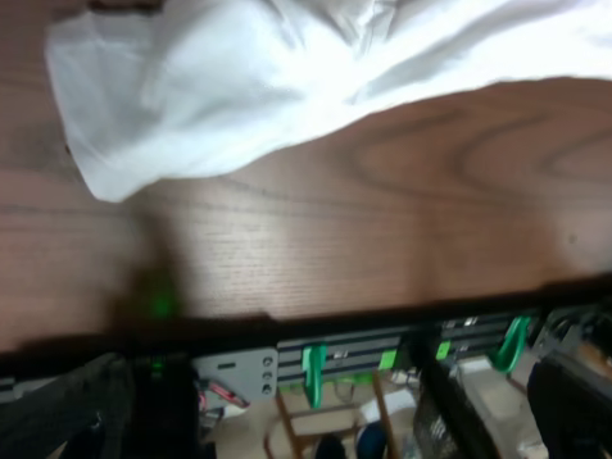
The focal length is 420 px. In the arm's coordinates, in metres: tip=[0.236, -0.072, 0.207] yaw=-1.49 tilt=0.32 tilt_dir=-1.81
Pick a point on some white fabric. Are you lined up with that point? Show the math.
White fabric: pixel (204, 85)
Spot straight below the gripper: (241, 133)
Gap right in the picture: about -0.016 m
Gap up in the picture: about 0.026 m
Picture right, in the arm's axes = (cos(yaw), sin(yaw)) = (cos(-1.49), sin(-1.49)) = (0.081, -0.997)
Picture up, in the arm's axes = (-sin(yaw), cos(yaw)) = (0.997, 0.081)
Move = gap right * picture right + gap up * picture up = -0.016 * (0.081, -0.997) + 0.026 * (0.997, 0.081) = (0.025, 0.018) m
Goal = tip + move = (0.236, -0.072) + (0.025, 0.018) = (0.261, -0.054) m
Distance to move = sqrt(0.025^2 + 0.018^2) = 0.031 m
Lined up (within 0.02 m)? 0.031 >= 0.02, so no
